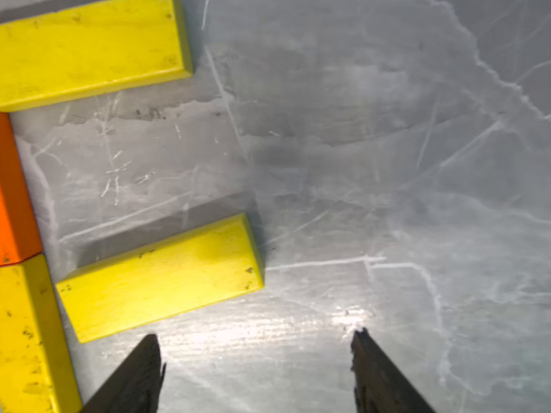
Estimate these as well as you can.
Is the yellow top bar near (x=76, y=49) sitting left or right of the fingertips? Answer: left
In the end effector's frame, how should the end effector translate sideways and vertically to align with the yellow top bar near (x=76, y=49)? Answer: left: 7.3 cm and up: 8.1 cm
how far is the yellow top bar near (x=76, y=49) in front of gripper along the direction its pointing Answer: about 6.3 cm
